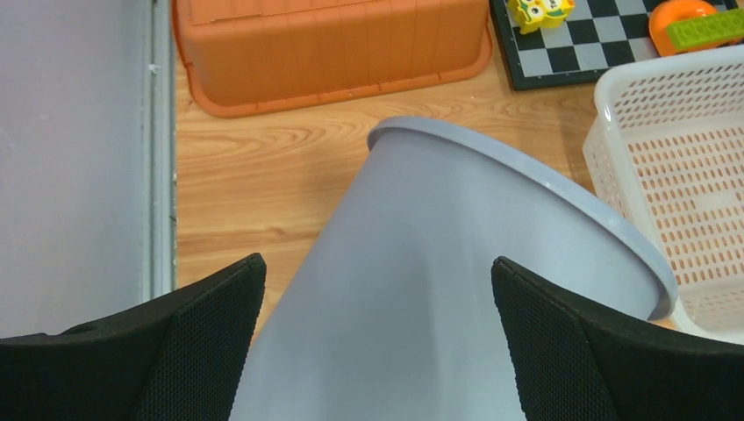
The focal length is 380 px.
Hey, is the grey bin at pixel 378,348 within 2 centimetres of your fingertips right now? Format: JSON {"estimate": false}
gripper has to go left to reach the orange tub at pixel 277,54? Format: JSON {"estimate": true}
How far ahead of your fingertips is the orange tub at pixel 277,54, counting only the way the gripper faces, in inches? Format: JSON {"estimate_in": 11.8}
